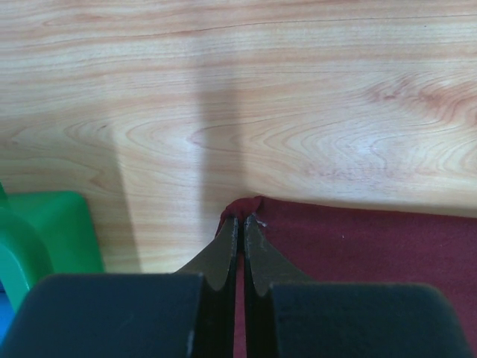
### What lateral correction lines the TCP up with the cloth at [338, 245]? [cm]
Right by 5.2 centimeters

